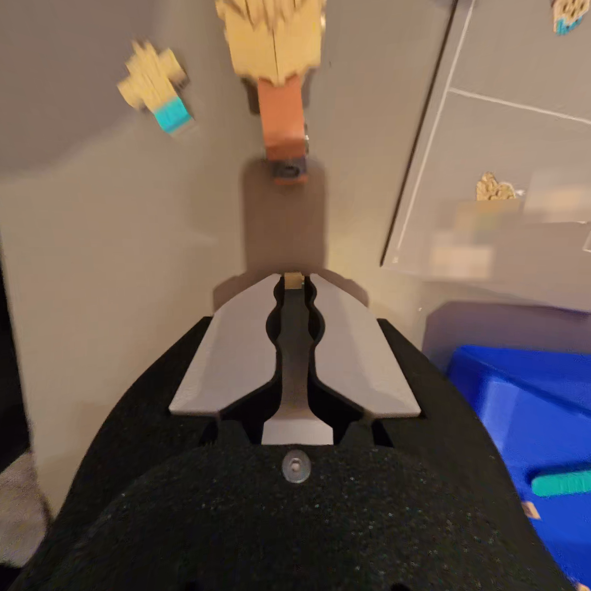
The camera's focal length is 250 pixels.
closer to camera: the point at (35, 323) or the point at (262, 534)?
the point at (262, 534)
Which one is deeper in the image, the point at (190, 332) or the point at (48, 122)?
the point at (48, 122)
What's the distance from my viewpoint to the point at (401, 167)?
13.6 centimeters
Now find how far the point at (48, 122) is from the point at (35, 323).
12.4 centimeters
how far away is the point at (208, 272) from the camera in this shot
15.4 centimeters
the depth at the point at (230, 412)?
6.4 centimeters
